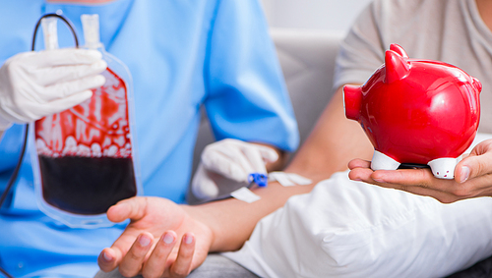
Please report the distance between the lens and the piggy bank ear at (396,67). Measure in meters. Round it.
Roughly 0.62 meters.
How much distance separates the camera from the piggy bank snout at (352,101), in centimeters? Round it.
The depth is 66 centimeters.
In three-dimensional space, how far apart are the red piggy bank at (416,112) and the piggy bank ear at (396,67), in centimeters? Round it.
Looks like 5 centimeters.
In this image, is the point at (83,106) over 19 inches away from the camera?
Yep.
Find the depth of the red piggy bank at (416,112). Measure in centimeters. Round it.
Maybe 62 centimeters.
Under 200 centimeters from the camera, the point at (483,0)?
Yep.
